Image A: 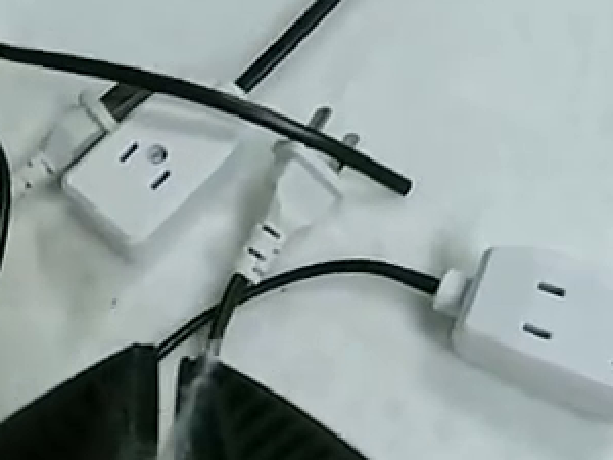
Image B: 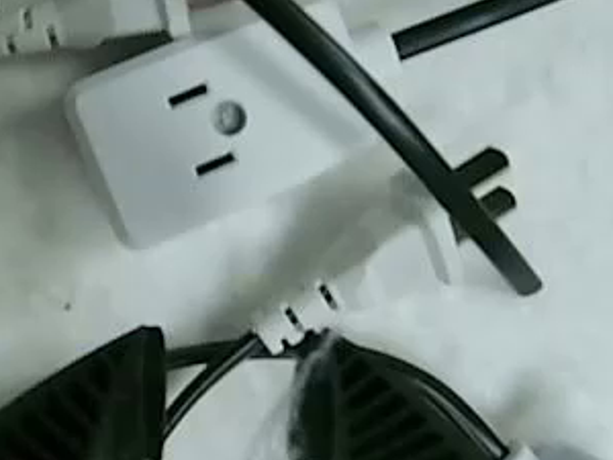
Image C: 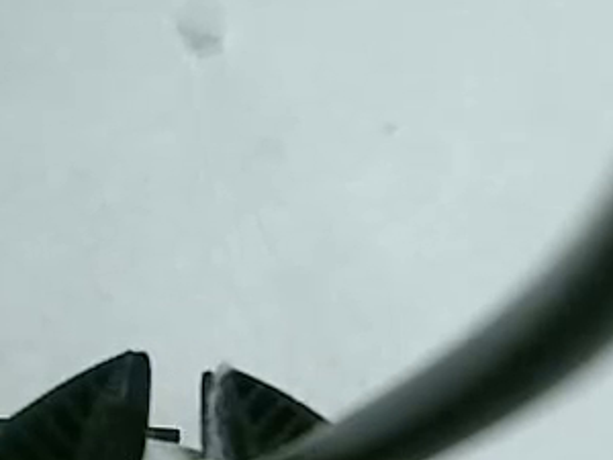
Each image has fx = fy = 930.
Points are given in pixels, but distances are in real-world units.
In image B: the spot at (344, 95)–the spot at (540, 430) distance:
8 centimetres
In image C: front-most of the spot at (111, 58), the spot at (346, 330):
the spot at (346, 330)
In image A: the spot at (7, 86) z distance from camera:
27 centimetres
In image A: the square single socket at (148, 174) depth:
24 centimetres
